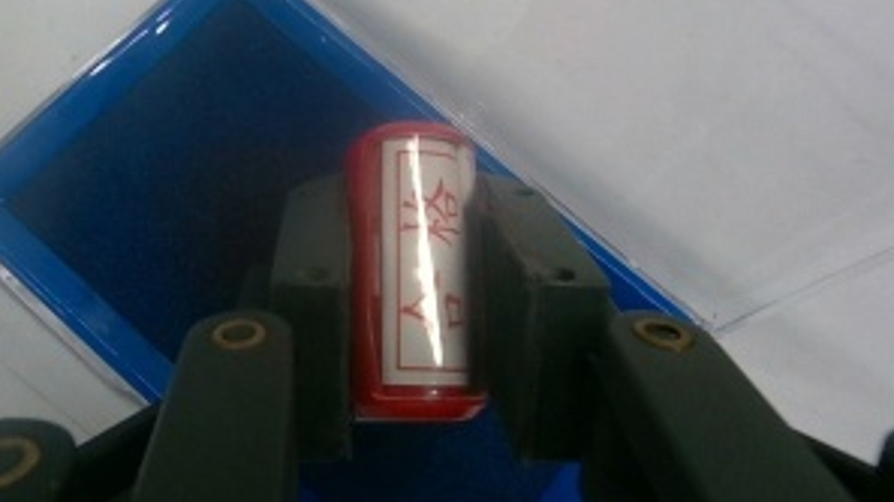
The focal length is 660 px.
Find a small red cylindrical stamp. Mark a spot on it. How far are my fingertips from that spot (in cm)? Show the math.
Where the fingertips would meet: pixel (402, 232), depth ≈ 11.2 cm
Small red cylindrical stamp: pixel (410, 157), depth ≈ 9.9 cm
Forward = object depth − fingertip depth = 9.9 − 11.2 = -1.3 cm
Right of the fingertips ≈ 0.0 cm
Down from the fingertips ≈ -1.2 cm
Total distance = √(forward² + right² + down²) = √((-1.3)² + 0.0² + (-1.2)²) = 1.8 cm
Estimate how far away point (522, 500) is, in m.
0.124
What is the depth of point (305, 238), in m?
0.087
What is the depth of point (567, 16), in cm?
16.8
